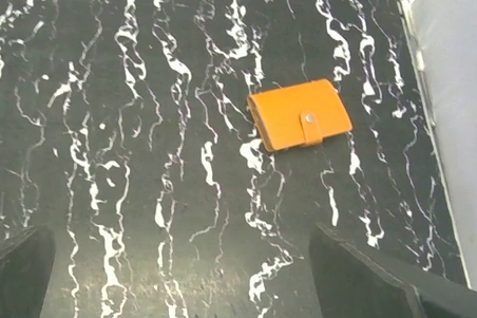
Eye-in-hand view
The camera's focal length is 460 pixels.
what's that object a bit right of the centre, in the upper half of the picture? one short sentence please it's an orange wallet or card holder with a snap strap.
how long the card holder at (300, 114) in real life
Roughly is fine. Reply in plain English. Lengthwise, the card holder at (300, 114) comes in at around 0.11 metres.
What is the distance between the camera and the card holder at (300, 114)? Roughly is fine. Reply in plain English. The card holder at (300, 114) appears at a camera distance of 0.53 metres.
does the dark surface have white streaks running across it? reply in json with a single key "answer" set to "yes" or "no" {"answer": "yes"}
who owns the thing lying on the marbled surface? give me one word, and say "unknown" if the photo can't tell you unknown
